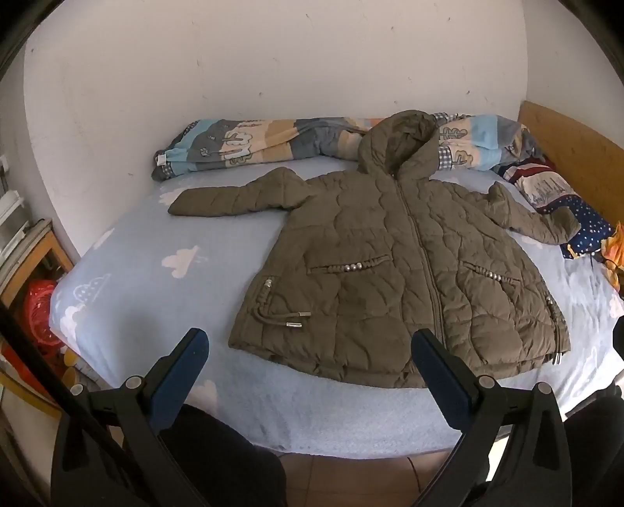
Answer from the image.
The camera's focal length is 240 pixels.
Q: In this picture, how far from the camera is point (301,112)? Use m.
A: Approximately 1.161 meters.
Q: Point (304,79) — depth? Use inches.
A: Somewhere near 40.6 inches.
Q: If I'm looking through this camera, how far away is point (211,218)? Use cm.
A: Depth: 54.6 centimeters.
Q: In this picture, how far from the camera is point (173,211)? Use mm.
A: Roughly 571 millimeters from the viewpoint.
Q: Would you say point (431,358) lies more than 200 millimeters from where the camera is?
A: no
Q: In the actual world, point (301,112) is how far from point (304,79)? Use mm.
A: Around 202 millimeters.
